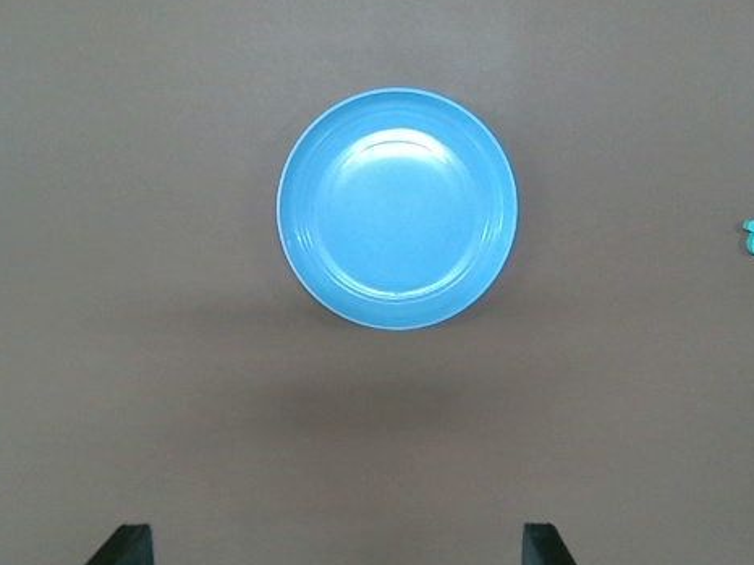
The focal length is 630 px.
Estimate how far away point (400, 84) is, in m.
0.518
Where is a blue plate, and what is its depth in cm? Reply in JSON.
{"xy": [397, 209], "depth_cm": 53.2}
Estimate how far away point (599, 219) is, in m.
0.542
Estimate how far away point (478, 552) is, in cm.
60.3
